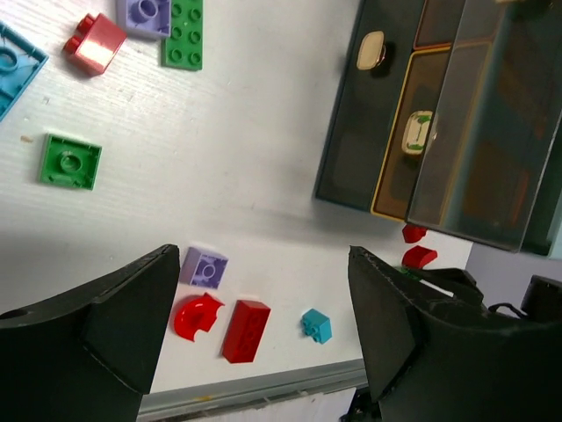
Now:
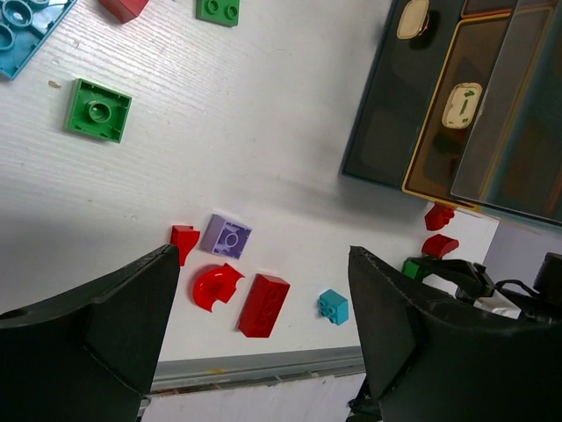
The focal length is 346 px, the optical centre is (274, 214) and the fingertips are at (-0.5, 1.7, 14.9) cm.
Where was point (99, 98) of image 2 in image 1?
[70, 150]
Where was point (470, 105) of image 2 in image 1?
[423, 132]
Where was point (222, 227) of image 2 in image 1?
[199, 259]
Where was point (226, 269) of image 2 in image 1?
[205, 299]
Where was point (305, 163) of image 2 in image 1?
[278, 190]
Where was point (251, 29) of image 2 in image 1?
[216, 71]
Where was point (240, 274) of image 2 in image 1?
[220, 303]
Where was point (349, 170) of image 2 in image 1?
[322, 193]
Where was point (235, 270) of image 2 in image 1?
[215, 299]
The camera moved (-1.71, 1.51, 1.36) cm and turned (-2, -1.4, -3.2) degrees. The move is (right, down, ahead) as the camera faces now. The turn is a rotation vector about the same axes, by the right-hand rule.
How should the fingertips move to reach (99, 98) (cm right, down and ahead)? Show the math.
Same point in image 1: (70, 150)
Lens distortion: small
Without the rotation = (70, 150) rotated by (2, 1.4, 3.2) degrees = (84, 127)
Parallax in y = 127 - 98 = 29 px
Pixels from centre = 127 - 214 = -87 px
Depth = (focal length * move down - pixels from centre * move ahead) / parallax = (346 * 1.51 - (-87) * 1.36) / 29 = (522.46 - (-118.32)) / 29 = 640.78 / 29 = 22.1 cm
Right of the camera: about -11.3 cm
Down from the camera: about -7.5 cm
Offset = (right, down, depth) - fingertips = (-11.3, -7.5, 22.1) - (-0.5, 1.7, 14.9) = (-10.8, -9.2, 7.2) cm
Between the fingers? no
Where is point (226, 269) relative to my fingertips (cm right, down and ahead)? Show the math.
Same point in image 1: (205, 299)
Lens distortion: small
Without the rotation = (205, 299) rotated by (2, 1.4, 3.2) degrees = (210, 282)
Parallax in x = 210 - 226 = -16 px
Pixels from centre = 210 - 274 = -64 px
Depth = (focal length * move right - pixels from centre * move ahead) / parallax = (346 * (-1.71) - (-64) * 1.36) / (-16) = (-591.66 - (-87.04)) / (-16) = -504.62 / (-16) = 31.5 cm
Right of the camera = (x - centre x) * depth / focal length = (226 - 274) * 31.5 / 346 = -4.4 cm
Down from the camera = (y - centre y) * depth / focal length = (269 - 214) * 31.5 / 346 = 5.0 cm
Offset = (right, down, depth) - fingertips = (-4.4, 5.0, 31.5) - (-0.5, 1.7, 14.9) = (-3.9, 3.3, 16.6) cm
Between the fingers? no
